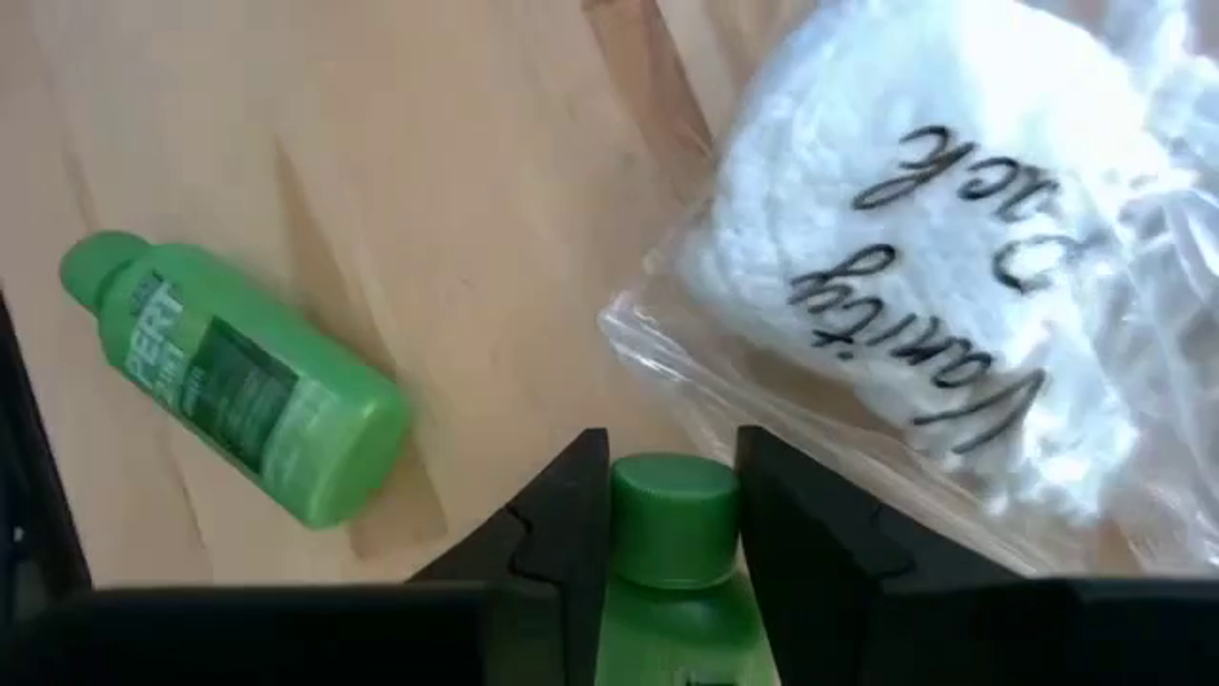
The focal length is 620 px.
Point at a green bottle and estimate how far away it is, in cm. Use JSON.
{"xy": [277, 397], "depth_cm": 13.6}
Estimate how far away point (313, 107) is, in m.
0.158
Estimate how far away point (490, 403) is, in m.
0.146
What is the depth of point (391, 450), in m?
0.146
